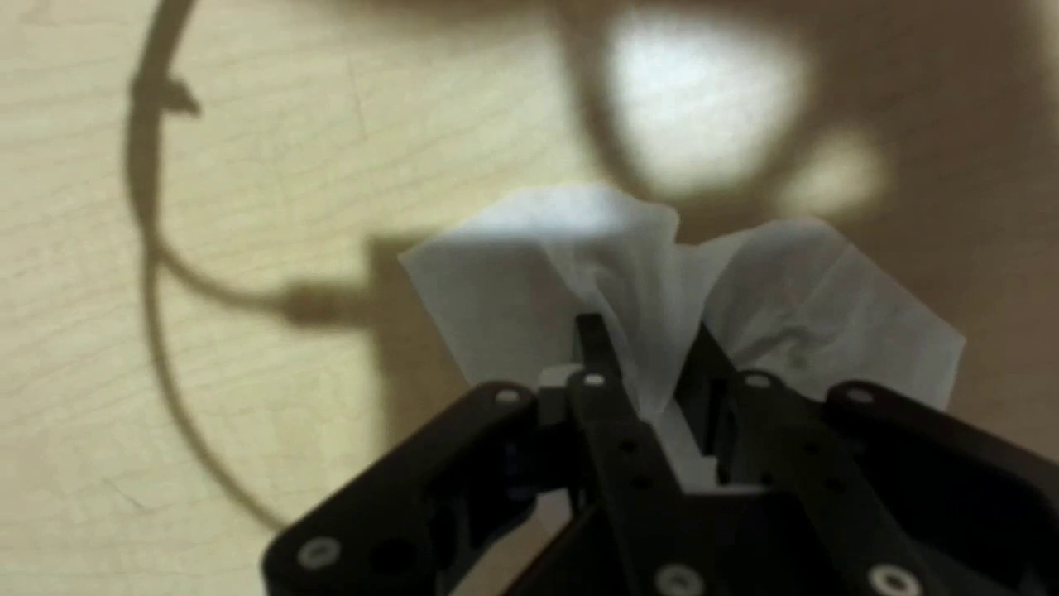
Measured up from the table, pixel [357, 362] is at 0.0 cm.
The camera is 17.0 cm above the table.
